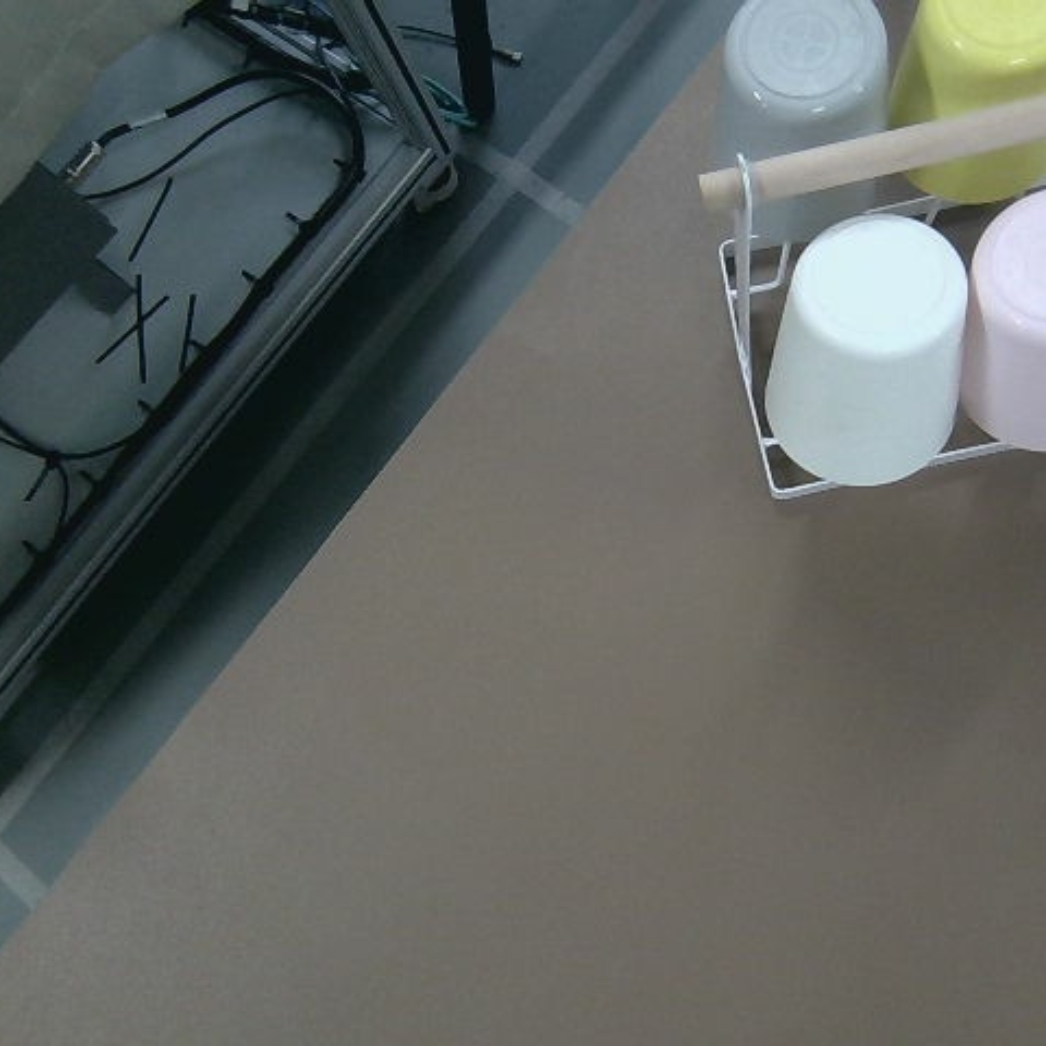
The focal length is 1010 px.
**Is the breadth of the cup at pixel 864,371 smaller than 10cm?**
yes

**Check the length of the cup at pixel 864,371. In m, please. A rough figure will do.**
roughly 0.10m

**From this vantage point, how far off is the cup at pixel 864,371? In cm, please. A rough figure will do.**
roughly 33cm

